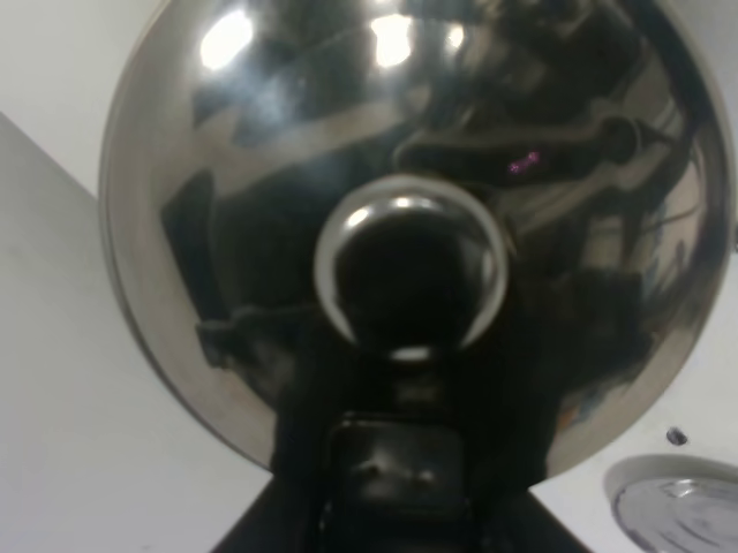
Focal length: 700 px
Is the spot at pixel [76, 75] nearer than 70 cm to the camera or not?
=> yep
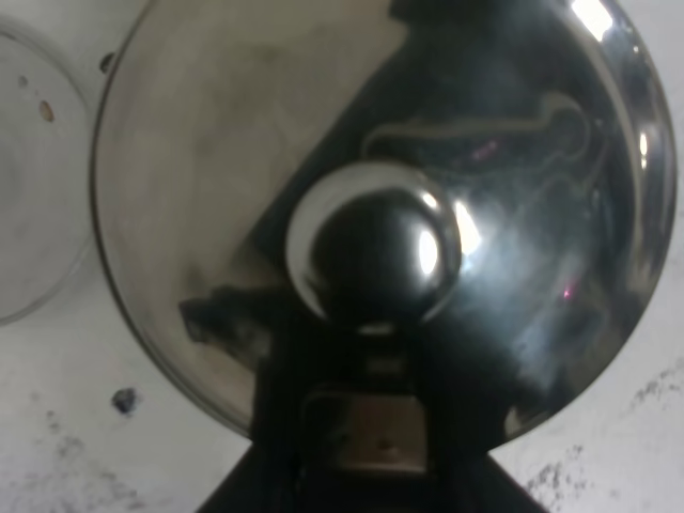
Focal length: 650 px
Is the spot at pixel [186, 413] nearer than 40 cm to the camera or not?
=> yep
